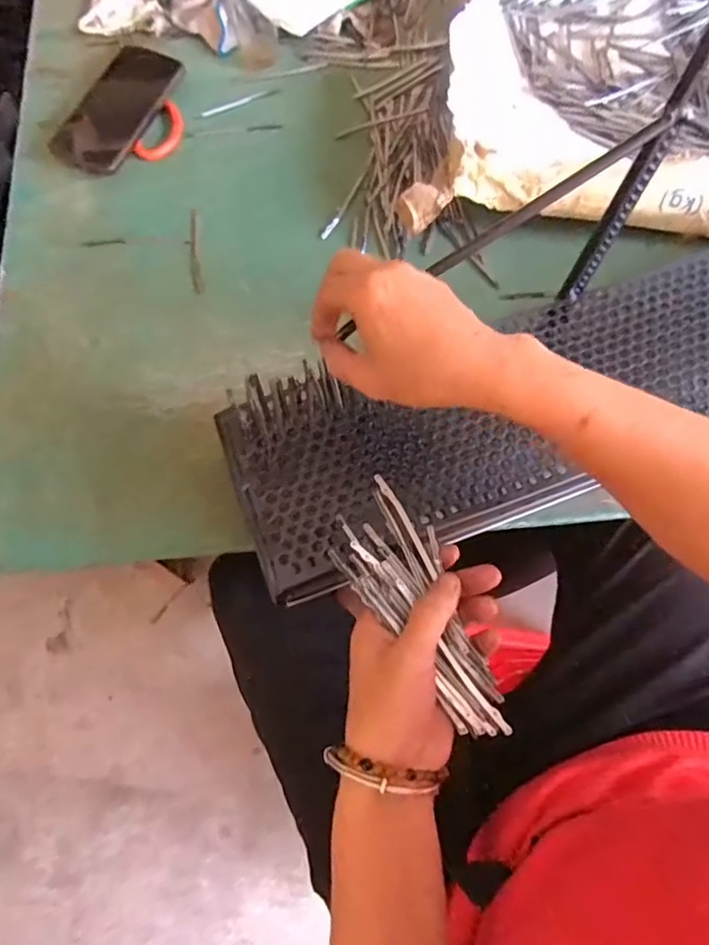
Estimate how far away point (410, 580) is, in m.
0.342
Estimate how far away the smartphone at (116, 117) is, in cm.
61.7
